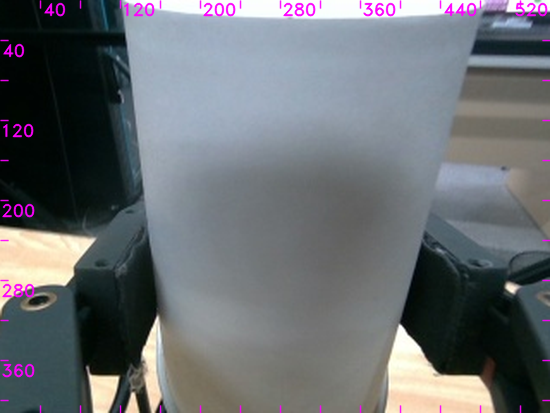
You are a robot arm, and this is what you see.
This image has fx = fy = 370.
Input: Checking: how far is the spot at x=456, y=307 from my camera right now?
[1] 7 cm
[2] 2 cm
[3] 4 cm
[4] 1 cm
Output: 1
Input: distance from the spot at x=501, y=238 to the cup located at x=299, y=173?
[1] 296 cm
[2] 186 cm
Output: 2
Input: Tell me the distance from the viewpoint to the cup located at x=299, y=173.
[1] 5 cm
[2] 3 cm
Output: 1
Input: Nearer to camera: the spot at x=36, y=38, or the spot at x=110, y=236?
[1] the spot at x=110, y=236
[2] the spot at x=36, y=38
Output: 1
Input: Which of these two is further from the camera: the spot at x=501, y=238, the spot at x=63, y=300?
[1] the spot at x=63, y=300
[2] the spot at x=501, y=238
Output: 2
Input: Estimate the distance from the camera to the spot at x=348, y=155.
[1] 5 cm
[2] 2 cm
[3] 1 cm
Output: 1
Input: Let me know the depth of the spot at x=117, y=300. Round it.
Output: 7 cm.
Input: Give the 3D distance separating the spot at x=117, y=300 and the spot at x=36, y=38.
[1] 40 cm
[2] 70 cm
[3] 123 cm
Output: 3
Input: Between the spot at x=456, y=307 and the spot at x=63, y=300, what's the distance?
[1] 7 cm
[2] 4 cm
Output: 1
